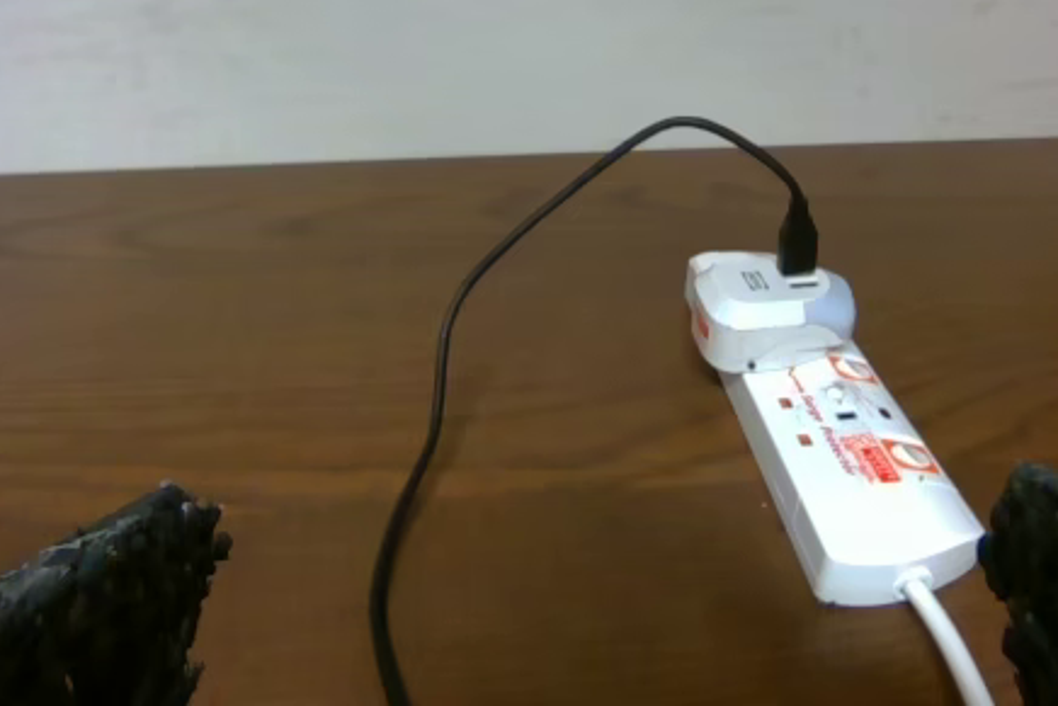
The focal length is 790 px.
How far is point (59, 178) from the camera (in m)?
0.586
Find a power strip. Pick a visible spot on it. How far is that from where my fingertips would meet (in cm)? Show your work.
Where the fingertips would meet: at (573, 554), depth: about 9.5 cm
Power strip: at (882, 522), depth: about 27.8 cm
Forward = object depth - fingertip depth = 27.8 - 9.5 = 18.3 cm
Right of the fingertips: about 10.9 cm
Down from the fingertips: about 5.7 cm
Total distance = sqrt(forward^2 + right^2 + down^2) = sqrt(18.3^2 + 10.9^2 + 5.7^2) = 22.0 cm
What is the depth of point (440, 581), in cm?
28.7
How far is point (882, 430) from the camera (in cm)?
31.8
